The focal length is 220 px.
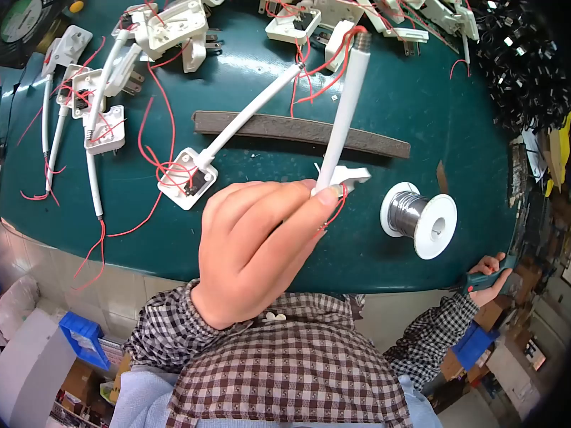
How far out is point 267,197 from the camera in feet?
0.430

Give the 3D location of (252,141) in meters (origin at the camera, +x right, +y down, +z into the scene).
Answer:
(-0.029, -0.064, 0.185)

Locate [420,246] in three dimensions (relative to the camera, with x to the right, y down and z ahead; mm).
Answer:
(129, 31, 179)

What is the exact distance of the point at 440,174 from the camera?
0.780 feet

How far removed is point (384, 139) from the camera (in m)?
0.178

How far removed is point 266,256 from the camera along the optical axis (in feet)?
0.392

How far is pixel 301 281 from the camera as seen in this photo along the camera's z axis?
24.3cm

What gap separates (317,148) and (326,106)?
0.042 meters

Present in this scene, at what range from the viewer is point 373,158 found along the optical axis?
21.1 centimetres

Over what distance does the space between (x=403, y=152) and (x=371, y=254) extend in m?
0.123

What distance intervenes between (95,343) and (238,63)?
1.823 metres

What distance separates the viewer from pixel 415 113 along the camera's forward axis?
206 millimetres

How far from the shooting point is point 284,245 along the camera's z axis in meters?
0.117

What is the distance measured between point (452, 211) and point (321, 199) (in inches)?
6.24

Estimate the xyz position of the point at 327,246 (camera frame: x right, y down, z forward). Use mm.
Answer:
(45, 34, 230)

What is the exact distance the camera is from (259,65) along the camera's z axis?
16.4cm

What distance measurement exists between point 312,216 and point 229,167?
0.103 meters
